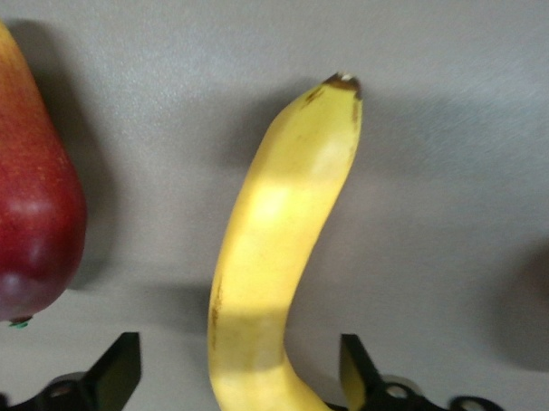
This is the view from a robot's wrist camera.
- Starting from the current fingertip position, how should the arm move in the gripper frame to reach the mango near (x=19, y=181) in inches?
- left 2.9 inches, up 3.1 inches, back 1.5 inches
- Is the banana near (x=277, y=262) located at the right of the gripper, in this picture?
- yes
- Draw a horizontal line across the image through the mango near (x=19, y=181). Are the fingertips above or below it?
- below
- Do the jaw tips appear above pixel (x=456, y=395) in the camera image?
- yes
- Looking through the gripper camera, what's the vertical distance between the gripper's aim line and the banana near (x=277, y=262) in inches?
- up 1.9 inches
